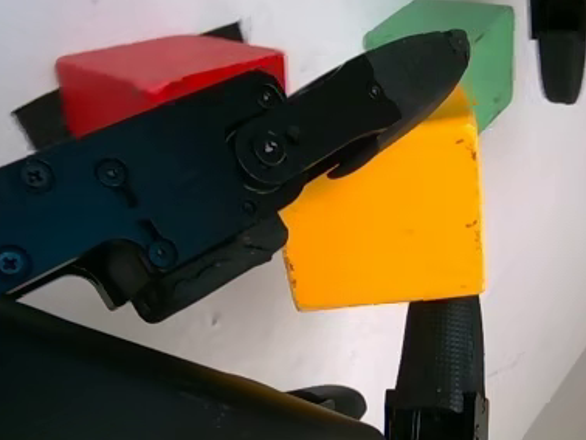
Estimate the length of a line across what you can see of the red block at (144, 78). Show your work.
Actual span ≈ 6.0 cm
Opposite edges: (62, 97), (274, 49)
Span in the image = √((274 − 62)² + (97 − 49)²) = 217 px
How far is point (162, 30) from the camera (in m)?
0.189
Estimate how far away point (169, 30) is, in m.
0.191
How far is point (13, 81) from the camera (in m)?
0.159
